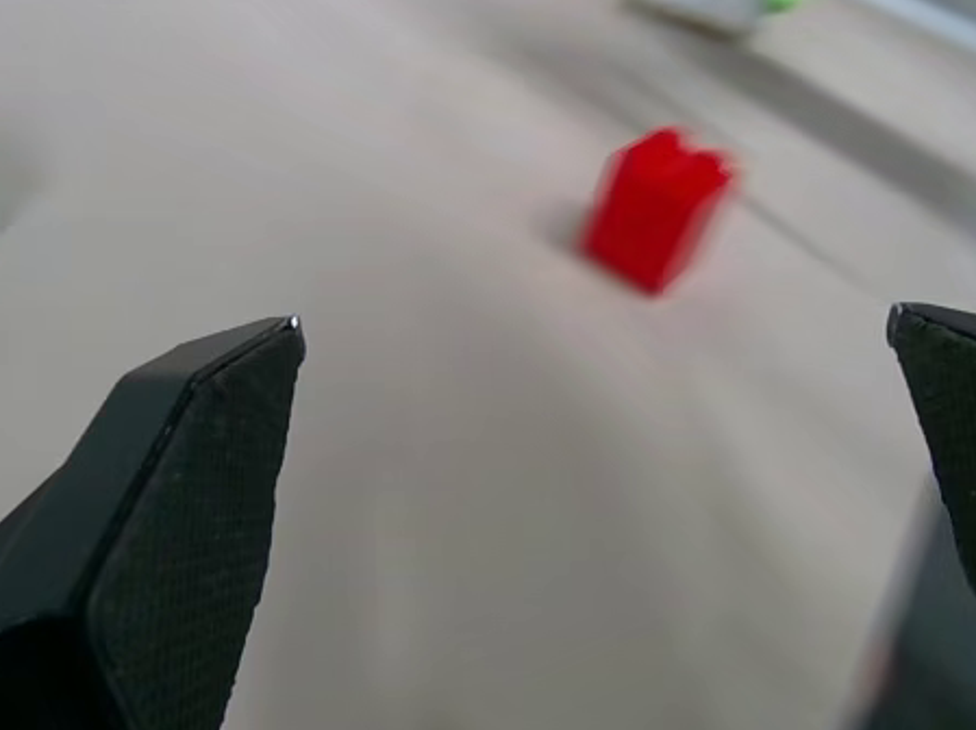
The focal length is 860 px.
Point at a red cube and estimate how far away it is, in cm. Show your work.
Location: (666, 185)
Edge pixels: (615, 271), (688, 145)
Span in pixels = √((688 − 615)² + (271 − 145)²) = 146 px
Physical span ≈ 4.5 cm
Depth = focal length × physical span ÷ span in pixels = 860 × 4.5 ÷ 146 = 26.5 cm
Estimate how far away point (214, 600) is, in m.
0.073
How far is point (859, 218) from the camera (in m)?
0.351
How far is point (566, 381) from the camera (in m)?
0.228
